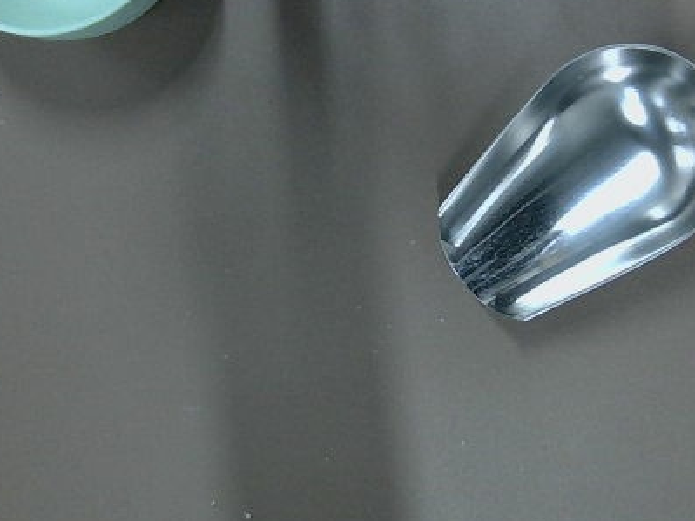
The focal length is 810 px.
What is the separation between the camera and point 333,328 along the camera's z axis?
419mm

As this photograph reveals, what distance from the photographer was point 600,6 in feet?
1.314

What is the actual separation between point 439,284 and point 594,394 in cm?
9.6

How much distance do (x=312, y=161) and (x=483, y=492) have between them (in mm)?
191

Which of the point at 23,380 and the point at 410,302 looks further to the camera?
the point at 23,380

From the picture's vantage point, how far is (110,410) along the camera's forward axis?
17.27 inches

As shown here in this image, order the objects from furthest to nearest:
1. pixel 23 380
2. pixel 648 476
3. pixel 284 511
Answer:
pixel 23 380 → pixel 284 511 → pixel 648 476

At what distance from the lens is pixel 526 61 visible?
15.99 inches

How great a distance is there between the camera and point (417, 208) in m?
0.414

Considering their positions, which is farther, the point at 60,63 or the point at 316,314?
the point at 60,63

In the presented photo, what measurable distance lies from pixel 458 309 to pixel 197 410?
14.7 cm

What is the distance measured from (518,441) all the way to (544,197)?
0.407 feet

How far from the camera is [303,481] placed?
1.376ft

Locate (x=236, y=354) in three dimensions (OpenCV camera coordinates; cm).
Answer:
(-5.8, 4.9, 42.8)

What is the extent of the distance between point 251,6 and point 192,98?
5.8 centimetres

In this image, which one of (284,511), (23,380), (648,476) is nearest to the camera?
(648,476)

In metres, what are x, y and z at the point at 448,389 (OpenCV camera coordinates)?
(0.052, 0.066, 0.408)

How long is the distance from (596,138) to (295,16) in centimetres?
17.1

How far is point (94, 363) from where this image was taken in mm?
441

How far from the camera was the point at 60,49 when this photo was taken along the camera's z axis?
45.1 centimetres

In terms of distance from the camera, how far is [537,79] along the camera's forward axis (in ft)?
1.329

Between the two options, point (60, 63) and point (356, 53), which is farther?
point (60, 63)

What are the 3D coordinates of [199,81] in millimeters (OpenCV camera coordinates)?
(-78, -95, 437)
